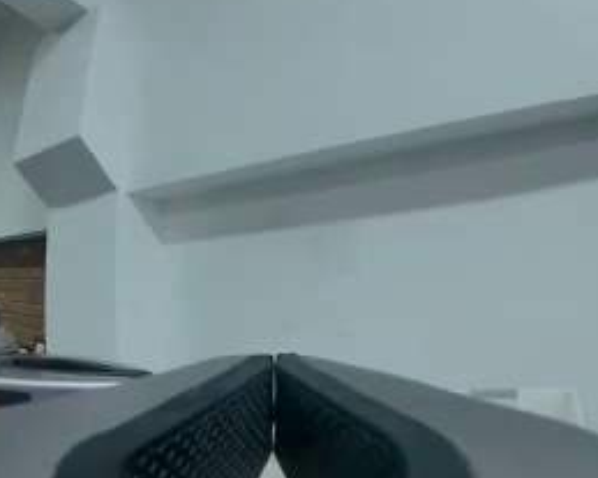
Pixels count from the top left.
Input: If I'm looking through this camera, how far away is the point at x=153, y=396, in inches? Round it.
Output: about 3 in
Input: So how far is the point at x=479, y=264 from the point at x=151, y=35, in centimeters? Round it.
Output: about 125 cm
